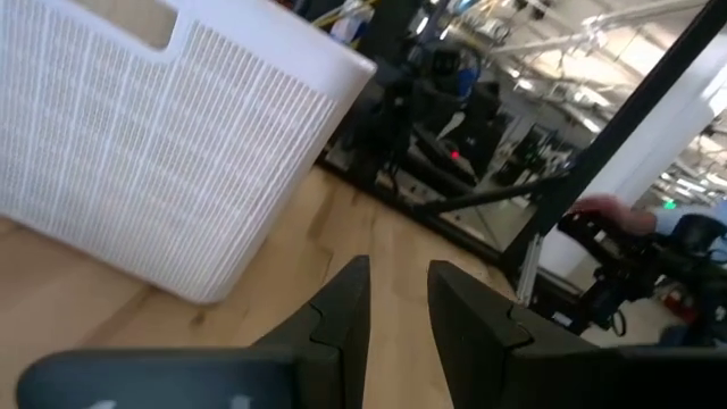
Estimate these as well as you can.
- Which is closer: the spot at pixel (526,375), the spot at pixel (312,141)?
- the spot at pixel (526,375)
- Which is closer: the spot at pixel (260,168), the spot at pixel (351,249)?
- the spot at pixel (260,168)
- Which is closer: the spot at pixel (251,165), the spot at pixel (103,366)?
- the spot at pixel (103,366)
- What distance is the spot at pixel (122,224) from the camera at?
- 8.8 inches
